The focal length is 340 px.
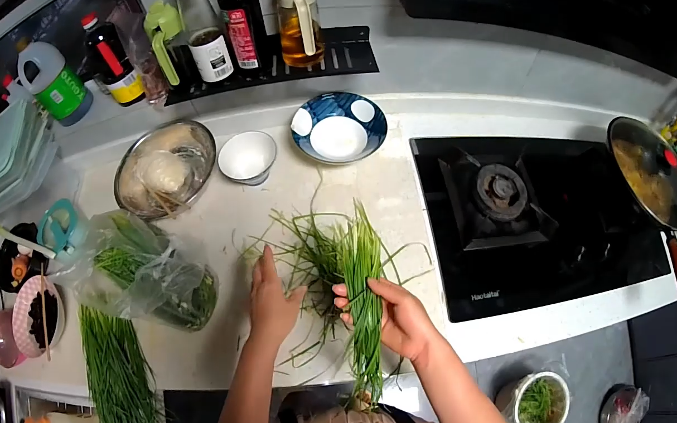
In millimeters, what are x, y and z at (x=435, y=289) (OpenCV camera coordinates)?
(193, 150, 648)

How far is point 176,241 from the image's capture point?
50.9 cm

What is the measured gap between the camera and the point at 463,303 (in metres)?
0.628

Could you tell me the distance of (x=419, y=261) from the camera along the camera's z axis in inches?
26.56

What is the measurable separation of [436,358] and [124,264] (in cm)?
60.4

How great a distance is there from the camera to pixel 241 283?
25.82 inches

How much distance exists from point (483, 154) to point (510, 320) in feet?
1.321

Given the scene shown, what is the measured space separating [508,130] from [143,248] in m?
0.892

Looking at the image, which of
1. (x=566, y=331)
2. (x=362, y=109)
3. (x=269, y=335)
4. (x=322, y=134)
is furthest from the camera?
(x=322, y=134)

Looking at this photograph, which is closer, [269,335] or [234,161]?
[269,335]

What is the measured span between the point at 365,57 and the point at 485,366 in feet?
4.256

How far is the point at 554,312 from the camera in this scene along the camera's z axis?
60.9 cm

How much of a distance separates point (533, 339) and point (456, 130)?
0.520 metres

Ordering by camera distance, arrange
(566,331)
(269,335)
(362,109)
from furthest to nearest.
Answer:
(362,109) > (566,331) > (269,335)

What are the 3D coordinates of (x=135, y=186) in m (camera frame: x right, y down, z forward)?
(-0.496, -0.076, 0.740)

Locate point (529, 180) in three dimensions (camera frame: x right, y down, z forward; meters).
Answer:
(0.465, -0.091, 0.746)

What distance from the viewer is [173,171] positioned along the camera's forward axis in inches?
28.82

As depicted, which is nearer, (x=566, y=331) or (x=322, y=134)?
(x=566, y=331)

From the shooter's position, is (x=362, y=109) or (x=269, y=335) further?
(x=362, y=109)

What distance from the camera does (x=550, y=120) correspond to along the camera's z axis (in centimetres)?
77.0

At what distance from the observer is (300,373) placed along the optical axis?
22.69 inches

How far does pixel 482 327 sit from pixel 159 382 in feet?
2.207

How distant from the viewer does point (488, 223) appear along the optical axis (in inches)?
27.30
